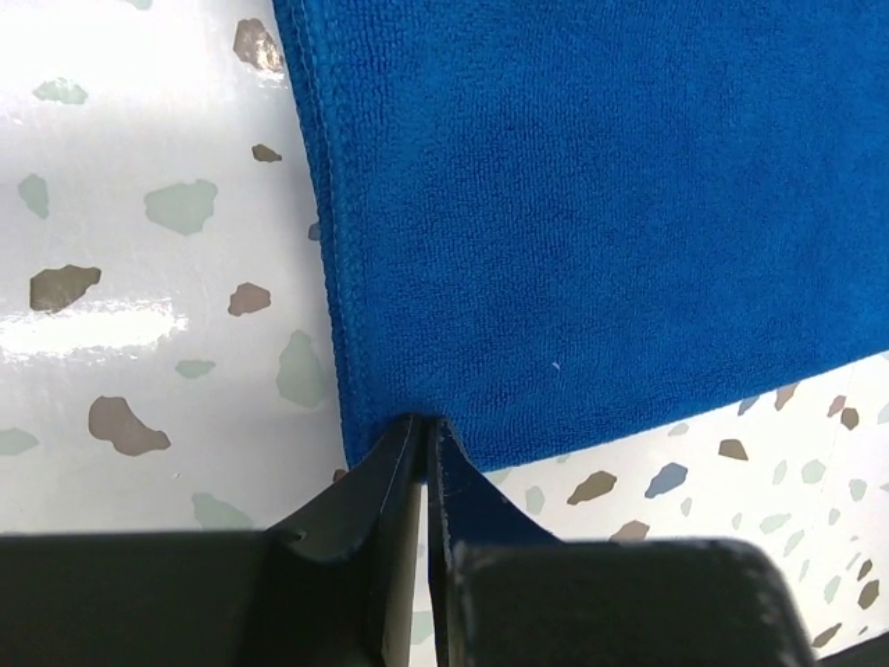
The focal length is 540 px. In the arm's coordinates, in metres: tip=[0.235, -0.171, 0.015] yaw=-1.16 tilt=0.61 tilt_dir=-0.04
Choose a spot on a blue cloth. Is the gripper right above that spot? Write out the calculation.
Blue cloth: pixel (603, 214)
Where the gripper would land: (423, 427)
Error right in the image: about 0.049 m
Error up in the image: about 0.056 m
Image right, in the arm's axes = (cos(yaw), sin(yaw)) = (cos(-1.16), sin(-1.16)) = (0.399, -0.917)
Image up, in the arm's axes = (-sin(yaw), cos(yaw)) = (0.917, 0.399)
Move = error right * image right + error up * image up = 0.049 * (0.399, -0.917) + 0.056 * (0.917, 0.399) = (0.071, -0.023) m
New position = tip + move = (0.235, -0.171) + (0.071, -0.023) = (0.306, -0.194) m
Distance to move = sqrt(0.071^2 + (-0.023)^2) = 0.075 m
Lined up (within 0.02 m)? 0.075 >= 0.02, so no
